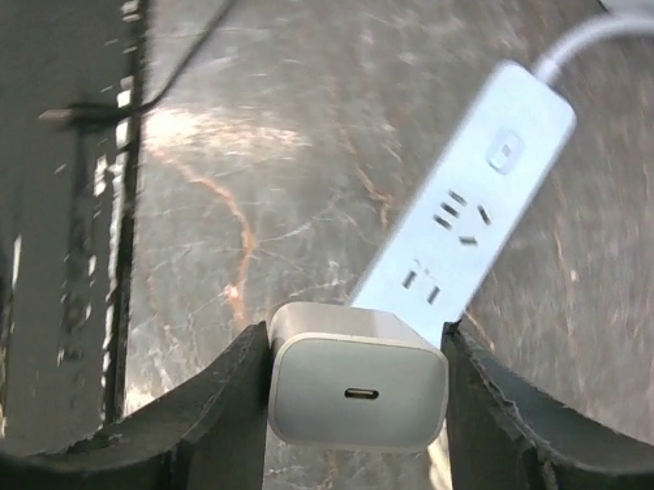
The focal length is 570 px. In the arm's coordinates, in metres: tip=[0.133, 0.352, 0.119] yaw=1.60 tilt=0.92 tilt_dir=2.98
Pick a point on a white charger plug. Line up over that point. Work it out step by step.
White charger plug: pixel (358, 389)
Spot straight below the gripper: (359, 336)
Error right in the picture ≈ -0.005 m
Error up in the picture ≈ -0.010 m
Picture right, in the arm's axes = (cos(yaw), sin(yaw)) = (cos(1.60), sin(1.60)) = (-0.029, 1.000)
Picture up, in the arm's axes = (-sin(yaw), cos(yaw)) = (-1.000, -0.029)
Move = error right × picture right + error up × picture up = -0.005 × (-0.029, 1.000) + (-0.010) × (-1.000, -0.029) = (0.010, -0.005) m
New position = tip + move = (0.133, 0.352) + (0.010, -0.005) = (0.143, 0.347) m
Distance to move = √(0.010² + (-0.005)²) = 0.011 m
Already lined up (within 0.02 m)? 0.011 < 0.02, so yes
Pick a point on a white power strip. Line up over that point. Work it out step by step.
White power strip: pixel (439, 252)
Spot straight below the gripper: (359, 336)
Error right in the picture ≈ 0.055 m
Error up in the picture ≈ 0.027 m
Picture right, in the arm's axes = (cos(yaw), sin(yaw)) = (cos(1.60), sin(1.60)) = (-0.029, 1.000)
Picture up, in the arm's axes = (-sin(yaw), cos(yaw)) = (-1.000, -0.029)
Move = error right × picture right + error up × picture up = 0.055 × (-0.029, 1.000) + 0.027 × (-1.000, -0.029) = (-0.029, 0.054) m
New position = tip + move = (0.133, 0.352) + (-0.029, 0.054) = (0.104, 0.406) m
Distance to move = √((-0.029)² + 0.054²) = 0.061 m
Already lined up (within 0.02 m)? 0.061 ≥ 0.02, so no
